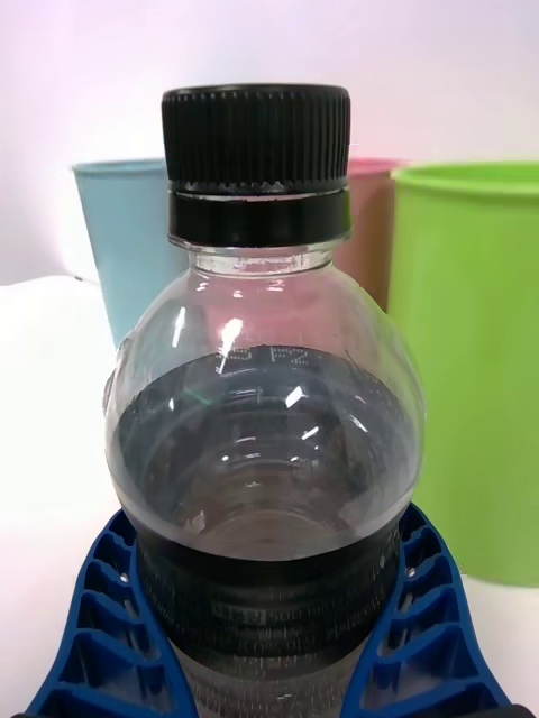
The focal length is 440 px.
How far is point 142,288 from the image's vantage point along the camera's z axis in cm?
42.2

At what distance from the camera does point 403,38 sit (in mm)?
335

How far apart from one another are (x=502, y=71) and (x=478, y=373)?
233 millimetres

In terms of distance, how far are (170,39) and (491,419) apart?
51.8 cm

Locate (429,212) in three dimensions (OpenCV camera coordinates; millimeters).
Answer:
(77, -70, 205)

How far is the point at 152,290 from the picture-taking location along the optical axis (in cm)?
42.0

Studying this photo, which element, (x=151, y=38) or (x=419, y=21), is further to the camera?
(x=151, y=38)

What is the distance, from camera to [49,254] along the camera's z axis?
2.938 ft

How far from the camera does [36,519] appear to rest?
0.329 m

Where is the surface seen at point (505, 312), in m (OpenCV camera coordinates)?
(0.108, -0.023, 0.197)

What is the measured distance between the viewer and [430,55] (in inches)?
12.91

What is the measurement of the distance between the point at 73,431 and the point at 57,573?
0.170 metres

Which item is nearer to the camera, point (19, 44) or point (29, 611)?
point (29, 611)

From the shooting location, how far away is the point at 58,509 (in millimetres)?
337

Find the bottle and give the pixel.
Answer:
(259, 448)

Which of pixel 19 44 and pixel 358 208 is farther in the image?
pixel 19 44

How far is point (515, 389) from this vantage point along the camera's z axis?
0.211 meters

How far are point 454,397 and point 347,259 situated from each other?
0.115 m
